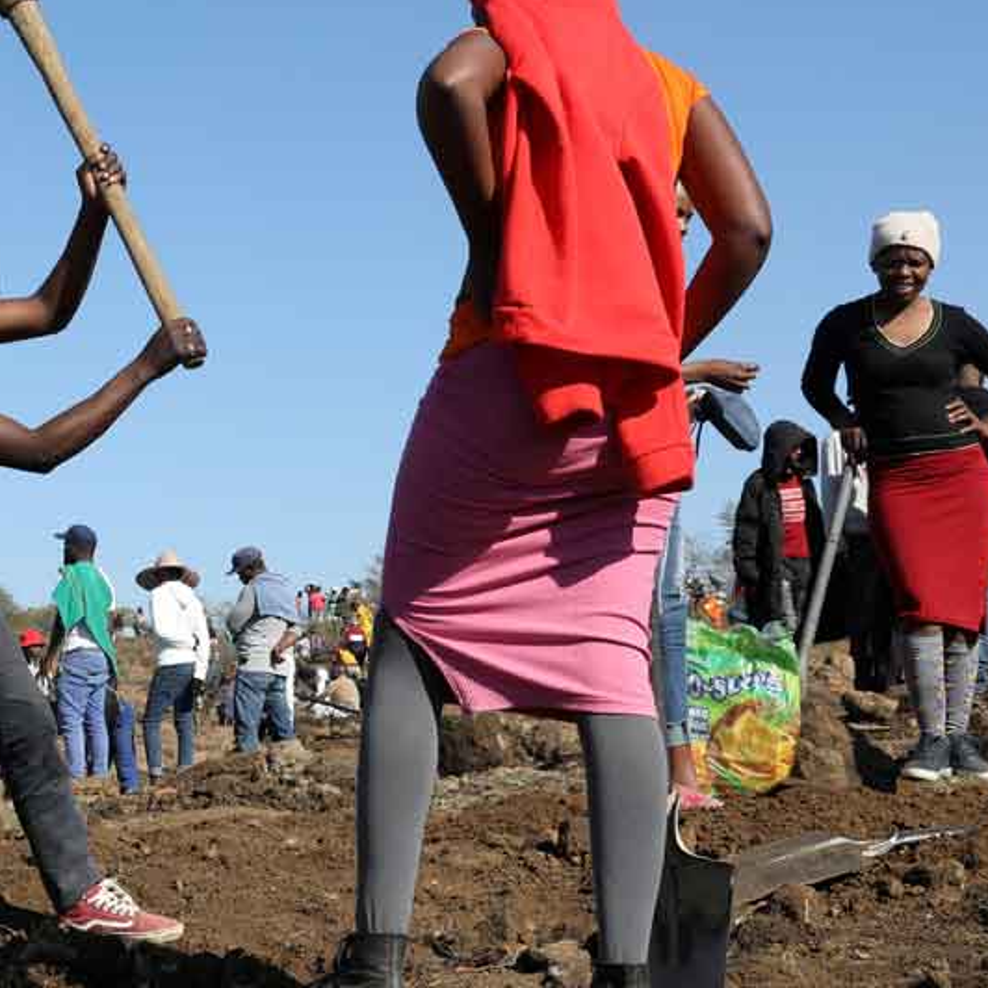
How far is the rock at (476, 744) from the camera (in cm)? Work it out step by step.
Edges: (439, 748), (513, 748)
Actual size ≈ 29.9 cm
Size in pixels = 513 − 439 = 74 px
Focal length ≈ 2000 px
Distance from the camera = focal length × actual size / size in pixels = 2000 × 29.9 / 74 = 808.1 cm
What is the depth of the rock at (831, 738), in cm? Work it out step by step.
Edges: (826, 698), (827, 790)
Actual size ≈ 33.9 cm
Size in pixels = √((827 − 826)² + (790 − 698)²) = 92 px
Distance from the camera = focal length × actual size / size in pixels = 2000 × 33.9 / 92 = 737.0 cm
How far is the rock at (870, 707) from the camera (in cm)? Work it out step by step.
Edges: (841, 703), (899, 710)
Actual size ≈ 29.6 cm
Size in pixels = √((899 − 841)² + (710 − 703)²) = 58 px
Distance from the camera = focal length × actual size / size in pixels = 2000 × 29.6 / 58 = 1020.7 cm
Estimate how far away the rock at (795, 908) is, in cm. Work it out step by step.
Edges: (770, 906), (827, 906)
Actual size ≈ 14.1 cm
Size in pixels = 827 − 770 = 57 px
Distance from the camera = focal length × actual size / size in pixels = 2000 × 14.1 / 57 = 494.7 cm
